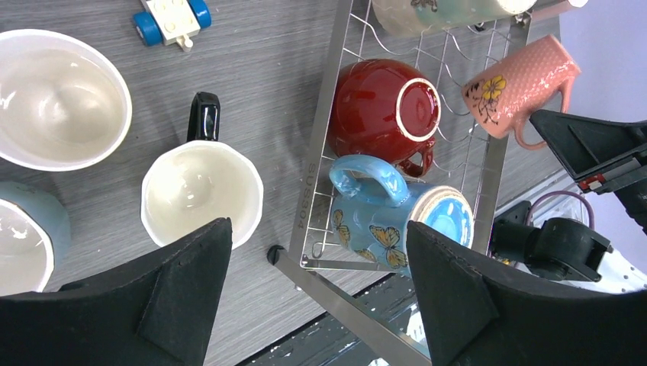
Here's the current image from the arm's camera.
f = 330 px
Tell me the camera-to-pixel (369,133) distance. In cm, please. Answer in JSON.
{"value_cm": 30.0}
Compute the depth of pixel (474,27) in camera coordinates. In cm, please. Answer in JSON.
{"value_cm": 50.2}
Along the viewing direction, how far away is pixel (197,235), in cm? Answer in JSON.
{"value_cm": 11.7}
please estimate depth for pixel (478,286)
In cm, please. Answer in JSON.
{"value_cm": 8.0}
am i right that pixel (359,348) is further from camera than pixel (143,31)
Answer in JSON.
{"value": true}
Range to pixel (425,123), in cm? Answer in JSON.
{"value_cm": 29.7}
